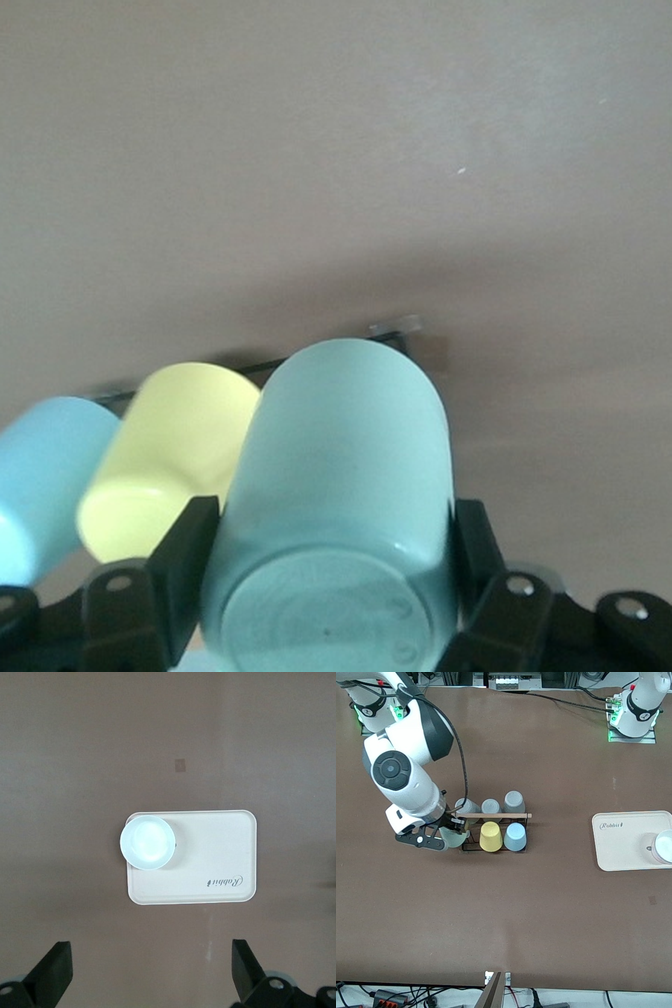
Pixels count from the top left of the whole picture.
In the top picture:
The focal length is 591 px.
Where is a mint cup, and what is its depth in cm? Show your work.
Location: (336, 447)
Edges: (224, 507), (452, 507)
Apparent span = 452 − 224 = 228 px
Actual span ≈ 5.6 cm
Distance = focal length × actual span ÷ apparent span = 591 × 5.6 ÷ 228 = 14.5 cm
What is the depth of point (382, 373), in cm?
18.5
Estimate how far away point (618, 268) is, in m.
0.36
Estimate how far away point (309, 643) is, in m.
0.12
